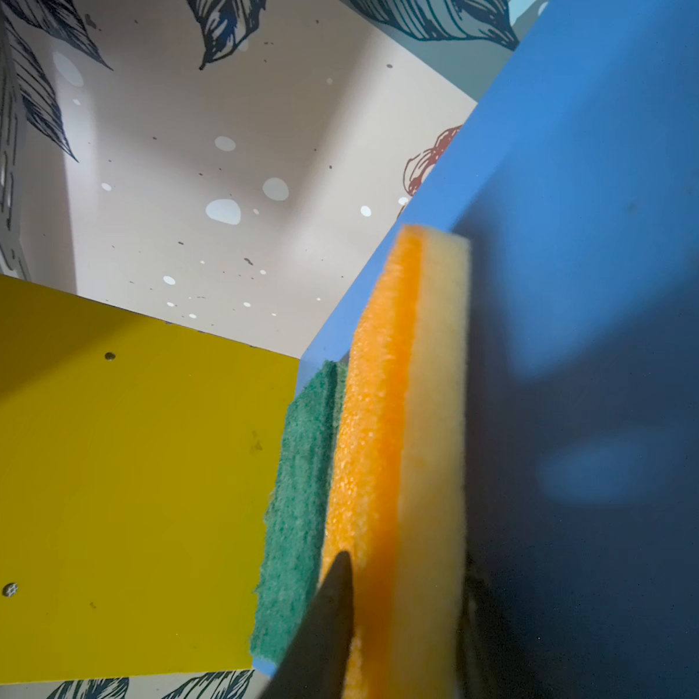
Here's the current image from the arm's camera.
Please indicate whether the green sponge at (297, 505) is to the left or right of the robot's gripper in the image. left
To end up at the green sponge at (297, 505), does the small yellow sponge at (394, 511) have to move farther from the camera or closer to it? farther
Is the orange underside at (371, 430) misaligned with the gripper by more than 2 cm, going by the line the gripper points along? yes
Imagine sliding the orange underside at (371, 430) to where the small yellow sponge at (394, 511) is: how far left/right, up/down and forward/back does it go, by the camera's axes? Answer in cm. 0.5 to the right, then 1.3 down, then 1.0 back
